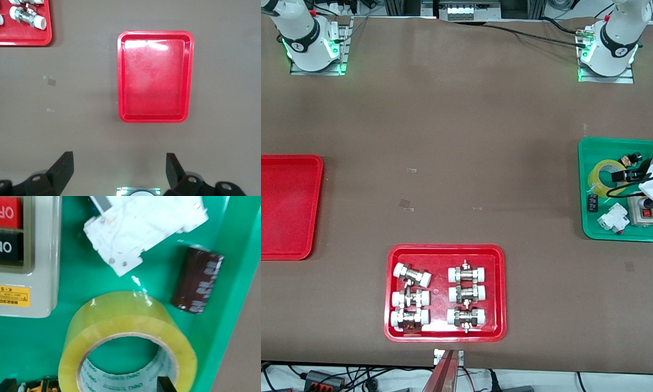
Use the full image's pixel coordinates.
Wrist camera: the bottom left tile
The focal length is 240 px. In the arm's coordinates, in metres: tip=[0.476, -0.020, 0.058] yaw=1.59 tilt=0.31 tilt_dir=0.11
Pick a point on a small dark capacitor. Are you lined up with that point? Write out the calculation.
Small dark capacitor: pixel (198, 279)
Where the gripper would land: (88, 363)
Offset right in the image ≈ 0.087 m
Offset up in the image ≈ 0.057 m
Image right, in the arm's axes = (cos(yaw), sin(yaw)) = (cos(1.59), sin(1.59)) = (-0.019, 1.000)
Image up, in the arm's axes = (-sin(yaw), cos(yaw)) = (-1.000, -0.019)
Move = offset right × image right + offset up × image up = 0.087 × (-0.019, 1.000) + 0.057 × (-1.000, -0.019) = (-0.059, 0.086) m
Goal = tip + move = (0.476, -0.020) + (-0.059, 0.086) = (0.417, 0.066) m
Distance to move = √((-0.059)² + 0.086²) = 0.104 m
Lined up (within 0.02 m)? 0.104 ≥ 0.02, so no
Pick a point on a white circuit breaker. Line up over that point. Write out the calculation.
White circuit breaker: pixel (143, 215)
Where the gripper would land: (88, 363)
Offset right in the image ≈ 0.040 m
Offset up in the image ≈ 0.107 m
Image right, in the arm's axes = (cos(yaw), sin(yaw)) = (cos(1.59), sin(1.59)) = (-0.019, 1.000)
Image up, in the arm's axes = (-sin(yaw), cos(yaw)) = (-1.000, -0.019)
Move = offset right × image right + offset up × image up = 0.040 × (-0.019, 1.000) + 0.107 × (-1.000, -0.019) = (-0.108, 0.038) m
Goal = tip + move = (0.476, -0.020) + (-0.108, 0.038) = (0.368, 0.018) m
Distance to move = √((-0.108)² + 0.038²) = 0.114 m
Lined up already (within 0.02 m)? 0.114 ≥ 0.02, so no
